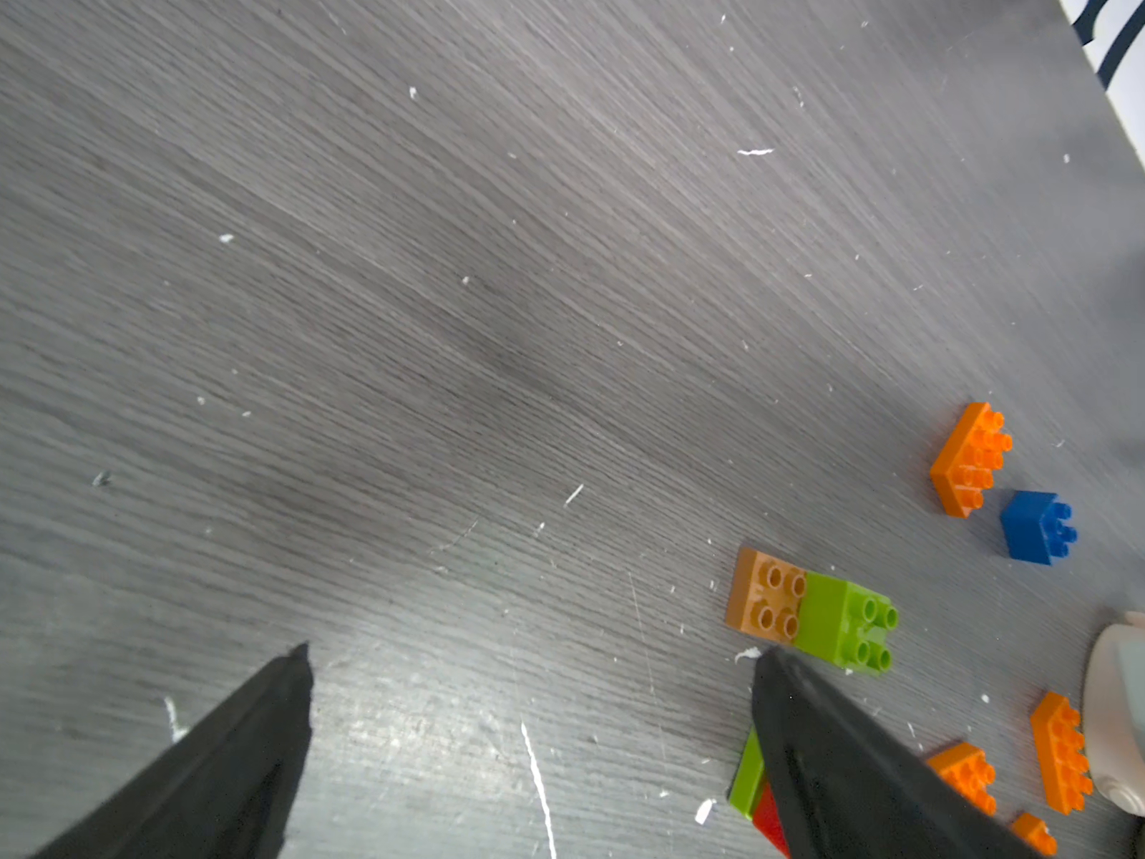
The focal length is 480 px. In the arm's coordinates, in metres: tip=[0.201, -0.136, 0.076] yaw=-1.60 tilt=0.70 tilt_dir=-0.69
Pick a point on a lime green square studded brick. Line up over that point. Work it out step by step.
Lime green square studded brick: pixel (849, 618)
Going straight down, the gripper lands at: (430, 596)
Error right in the picture: about 0.168 m
Error up in the picture: about -0.023 m
Picture right, in the arm's axes = (cos(yaw), sin(yaw)) = (cos(-1.60), sin(-1.60)) = (-0.029, -1.000)
Picture up, in the arm's axes = (-sin(yaw), cos(yaw)) = (1.000, -0.029)
Move = error right * picture right + error up * picture up = 0.168 * (-0.029, -1.000) + (-0.023) * (1.000, -0.029) = (-0.028, -0.167) m
Target = tip + move = (0.201, -0.136) + (-0.028, -0.167) = (0.173, -0.303) m
Distance to move = sqrt((-0.028)^2 + (-0.167)^2) = 0.169 m
Lined up before moving (within 0.02 m)? 0.169 >= 0.02, so no
